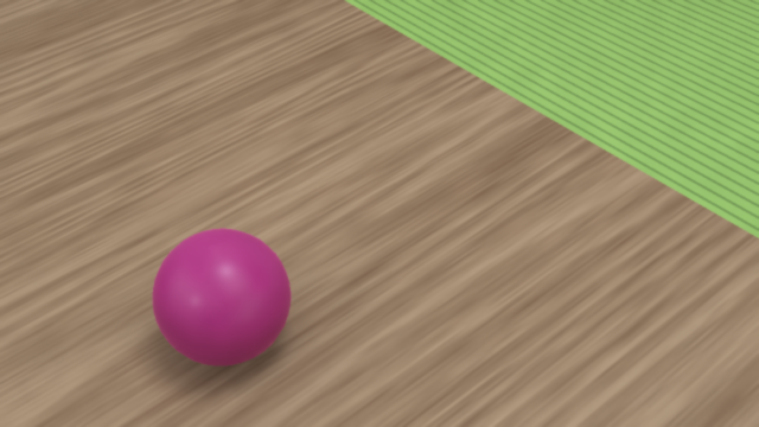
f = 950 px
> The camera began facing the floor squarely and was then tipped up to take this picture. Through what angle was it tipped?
About 48°
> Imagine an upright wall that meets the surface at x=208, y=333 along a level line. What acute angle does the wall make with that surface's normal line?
About 75°
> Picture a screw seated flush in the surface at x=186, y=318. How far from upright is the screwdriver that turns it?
About 63°
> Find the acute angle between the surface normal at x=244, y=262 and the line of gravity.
About 30°
